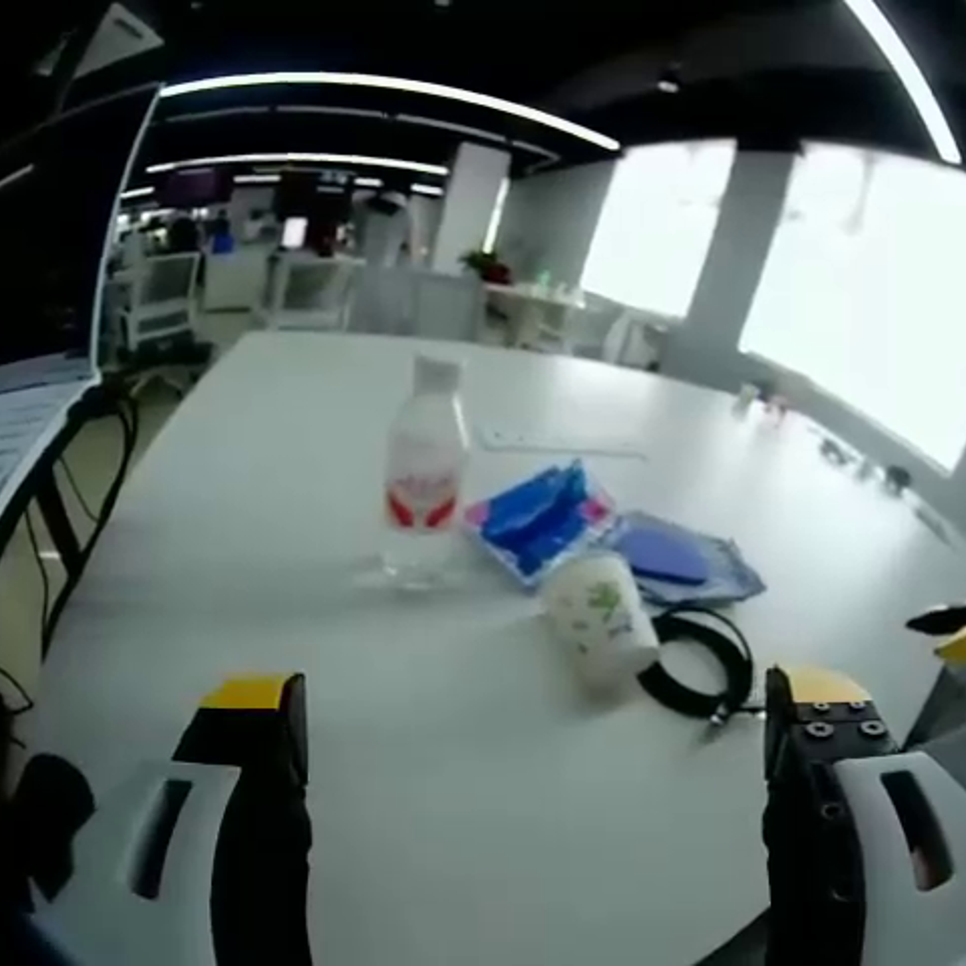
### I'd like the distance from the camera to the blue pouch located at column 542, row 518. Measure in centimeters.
38.4 centimeters

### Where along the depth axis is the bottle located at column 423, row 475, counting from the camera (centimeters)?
26.4 centimeters

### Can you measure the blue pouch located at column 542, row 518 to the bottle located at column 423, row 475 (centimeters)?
14.8 centimeters

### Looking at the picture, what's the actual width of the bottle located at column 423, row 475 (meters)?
0.049 meters

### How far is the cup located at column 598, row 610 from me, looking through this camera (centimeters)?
27.4 centimeters

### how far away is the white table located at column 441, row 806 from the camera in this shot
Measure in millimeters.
184 millimeters

